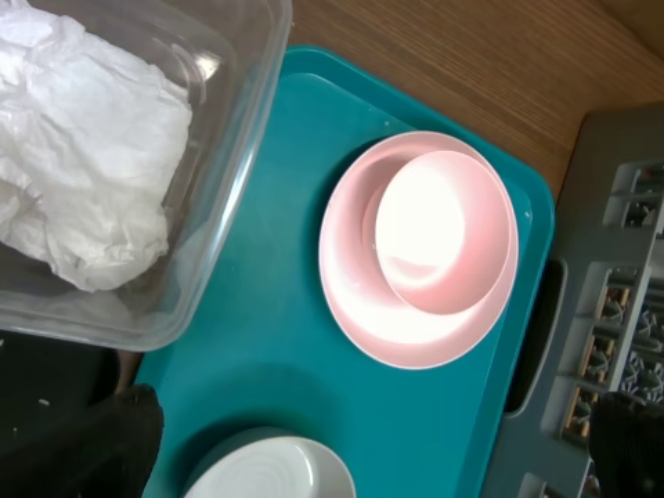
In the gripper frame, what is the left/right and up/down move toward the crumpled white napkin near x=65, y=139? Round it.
Left by 16 centimeters / up by 2 centimeters
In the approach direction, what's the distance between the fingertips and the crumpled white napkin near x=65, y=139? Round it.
~16 centimeters
